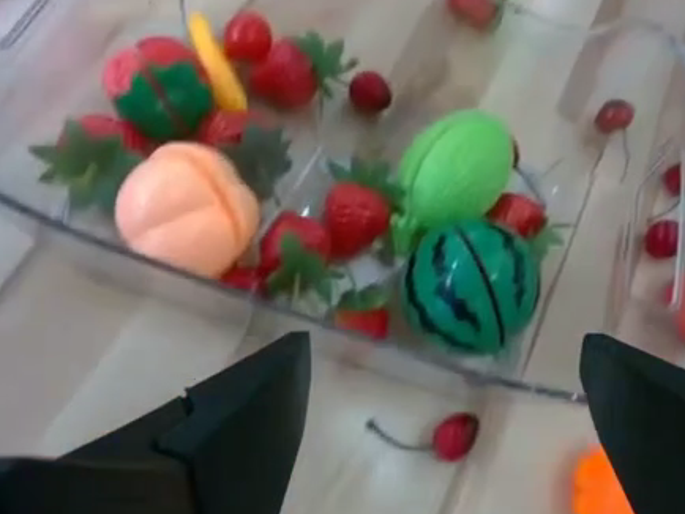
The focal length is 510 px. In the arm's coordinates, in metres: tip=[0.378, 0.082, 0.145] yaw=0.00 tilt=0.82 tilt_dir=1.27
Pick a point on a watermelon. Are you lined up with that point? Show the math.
Watermelon: at (471, 284)
Where the gripper would land if lowered vertically: (334, 428)
Error right in the picture ≈ 0.040 m
Error up in the picture ≈ 0.049 m
Picture right, in the arm's axes = (cos(yaw), sin(yaw)) = (cos(0.00), sin(0.00)) = (1.000, 0.000)
Picture up, in the arm's axes = (-sin(yaw), cos(yaw)) = (0.000, 1.000)
Move = error right × picture right + error up × picture up = 0.040 × (1.000, 0.000) + 0.049 × (0.000, 1.000) = (0.040, 0.049) m
Goal = tip + move = (0.378, 0.082) + (0.040, 0.049) = (0.418, 0.131) m
Distance to move = √(0.040² + 0.049²) = 0.063 m
Lined up (within 0.02 m)? 0.063 ≥ 0.02, so no
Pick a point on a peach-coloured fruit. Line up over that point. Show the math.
Peach-coloured fruit: at (185, 208)
Where the gripper would land if lowered vertically: (334, 428)
Error right in the picture ≈ -0.070 m
Error up in the picture ≈ 0.072 m
Picture right, in the arm's axes = (cos(yaw), sin(yaw)) = (cos(0.00), sin(0.00)) = (1.000, 0.000)
Picture up, in the arm's axes = (-sin(yaw), cos(yaw)) = (0.000, 1.000)
Move = error right × picture right + error up × picture up = -0.070 × (1.000, 0.000) + 0.072 × (0.000, 1.000) = (-0.070, 0.072) m
Goal = tip + move = (0.378, 0.082) + (-0.070, 0.072) = (0.308, 0.154) m
Distance to move = √((-0.070)² + 0.072²) = 0.100 m
Lined up before moving (within 0.02 m)? 0.100 ≥ 0.02, so no
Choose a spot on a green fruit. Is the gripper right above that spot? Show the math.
Green fruit: at (453, 167)
Where the gripper would land if lowered vertically: (334, 428)
Error right in the picture ≈ 0.040 m
Error up in the picture ≈ 0.112 m
Picture right, in the arm's axes = (cos(yaw), sin(yaw)) = (cos(0.00), sin(0.00)) = (1.000, 0.000)
Picture up, in the arm's axes = (-sin(yaw), cos(yaw)) = (0.000, 1.000)
Move = error right × picture right + error up × picture up = 0.040 × (1.000, 0.000) + 0.112 × (0.000, 1.000) = (0.040, 0.112) m
Goal = tip + move = (0.378, 0.082) + (0.040, 0.112) = (0.418, 0.194) m
Distance to move = √(0.040² + 0.112²) = 0.119 m
Lined up (within 0.02 m)? 0.119 ≥ 0.02, so no
